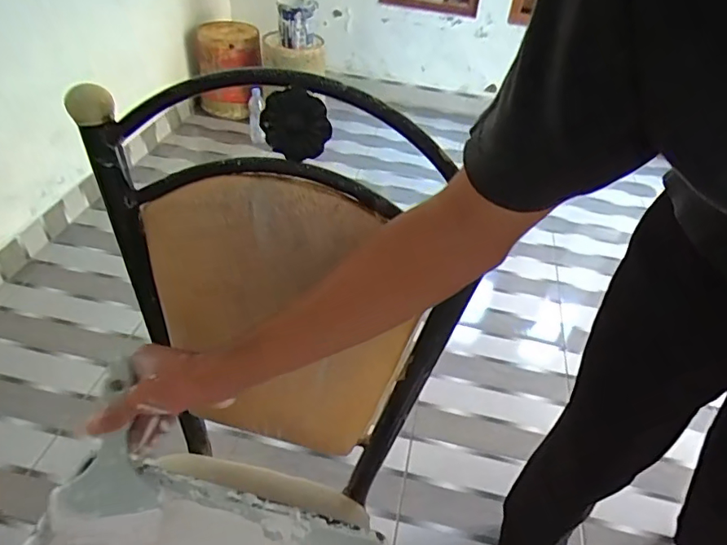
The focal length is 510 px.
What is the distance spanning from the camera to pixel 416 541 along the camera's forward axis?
110.8 centimetres

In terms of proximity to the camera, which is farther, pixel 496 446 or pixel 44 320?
pixel 44 320

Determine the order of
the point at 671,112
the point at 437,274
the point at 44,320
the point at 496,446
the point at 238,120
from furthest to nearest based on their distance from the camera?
the point at 238,120 > the point at 44,320 > the point at 496,446 > the point at 437,274 > the point at 671,112

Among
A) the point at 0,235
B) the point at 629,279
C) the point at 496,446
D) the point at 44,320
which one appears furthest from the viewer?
the point at 0,235

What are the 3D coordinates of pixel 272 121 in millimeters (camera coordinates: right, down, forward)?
(-83, -138, 465)

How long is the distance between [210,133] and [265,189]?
2.191m

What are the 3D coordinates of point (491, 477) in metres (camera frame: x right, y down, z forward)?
(0.314, 0.502, 1.229)

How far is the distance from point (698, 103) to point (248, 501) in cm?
55.9

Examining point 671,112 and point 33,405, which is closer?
point 671,112

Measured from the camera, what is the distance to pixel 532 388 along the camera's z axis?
1.461m

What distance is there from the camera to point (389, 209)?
48.8 cm

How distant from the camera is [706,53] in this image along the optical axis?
0.244m

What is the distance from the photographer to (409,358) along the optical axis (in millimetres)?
562

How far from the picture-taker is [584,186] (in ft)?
1.019

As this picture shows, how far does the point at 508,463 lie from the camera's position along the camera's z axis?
4.140 ft

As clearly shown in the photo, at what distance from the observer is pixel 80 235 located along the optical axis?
183.9 centimetres

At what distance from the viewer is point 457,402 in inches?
54.90

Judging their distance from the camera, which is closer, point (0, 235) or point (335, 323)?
point (335, 323)

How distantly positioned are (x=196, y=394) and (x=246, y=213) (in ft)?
0.587

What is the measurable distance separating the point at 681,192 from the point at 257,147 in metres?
2.309

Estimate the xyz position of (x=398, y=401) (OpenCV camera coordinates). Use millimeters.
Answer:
(42, 153, 601)

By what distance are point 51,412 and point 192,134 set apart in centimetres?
156.7

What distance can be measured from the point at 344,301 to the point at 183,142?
2289 mm
